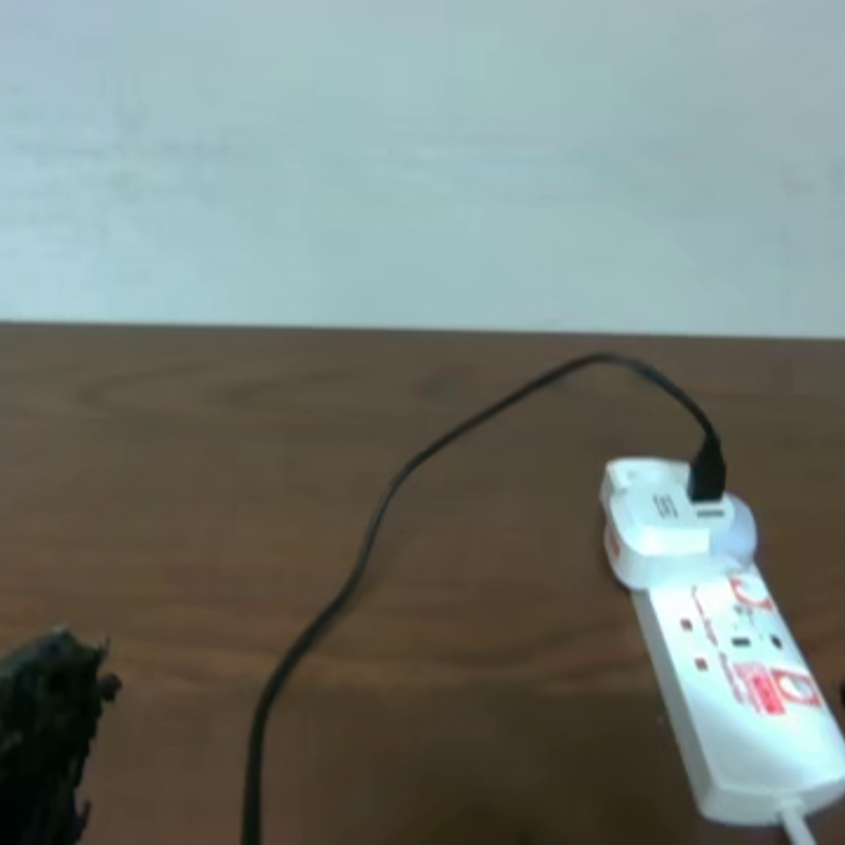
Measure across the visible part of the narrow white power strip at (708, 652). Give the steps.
Real size ≈ 6.7 cm
Edges: (655, 672), (785, 625)
Size in the image = √((785 - 655)² + (672 - 625)²) = 138 px
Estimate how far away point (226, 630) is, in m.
0.375
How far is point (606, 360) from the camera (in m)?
0.599
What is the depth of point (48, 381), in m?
0.556
